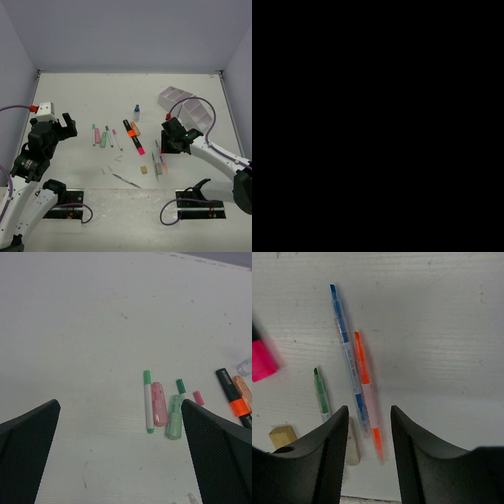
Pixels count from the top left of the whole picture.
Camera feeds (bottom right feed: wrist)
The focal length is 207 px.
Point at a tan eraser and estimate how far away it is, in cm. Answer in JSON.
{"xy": [282, 436], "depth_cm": 21.7}
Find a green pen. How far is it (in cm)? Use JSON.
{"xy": [321, 391], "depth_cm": 19.6}
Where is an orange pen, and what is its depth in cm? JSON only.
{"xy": [365, 378], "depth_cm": 18.6}
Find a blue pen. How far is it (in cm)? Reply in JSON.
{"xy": [350, 365], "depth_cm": 18.4}
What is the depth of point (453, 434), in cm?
20.5
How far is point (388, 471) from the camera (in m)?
0.235
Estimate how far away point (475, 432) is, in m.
0.201
